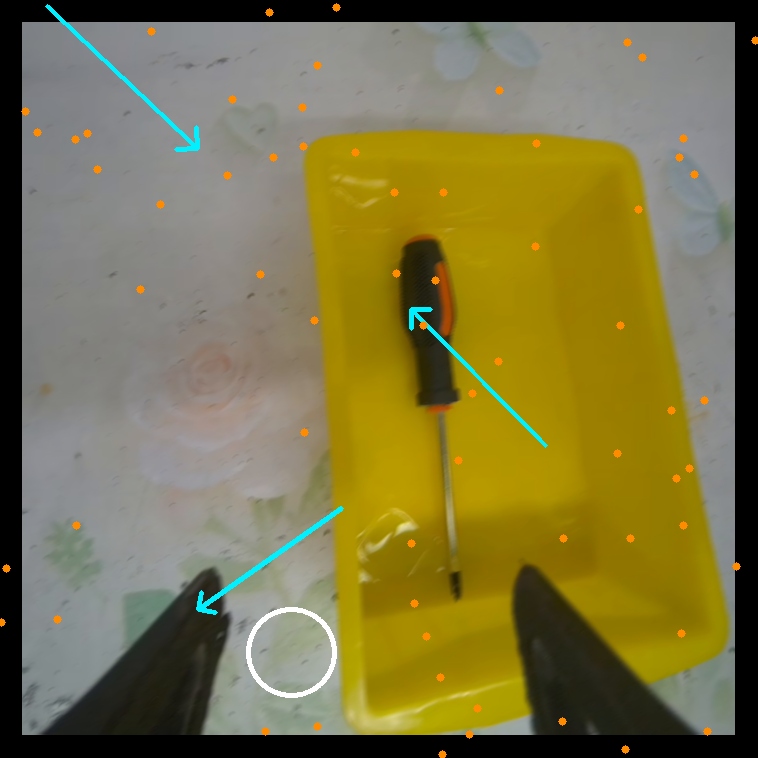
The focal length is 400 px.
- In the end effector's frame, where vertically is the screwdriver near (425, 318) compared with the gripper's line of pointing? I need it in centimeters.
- Up by 0.3 centimeters
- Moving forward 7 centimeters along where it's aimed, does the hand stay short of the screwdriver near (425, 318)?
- Yes
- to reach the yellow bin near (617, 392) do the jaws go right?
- Yes
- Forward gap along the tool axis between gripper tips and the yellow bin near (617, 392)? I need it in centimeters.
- About 14.6 centimeters
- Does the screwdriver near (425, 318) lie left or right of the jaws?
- Right
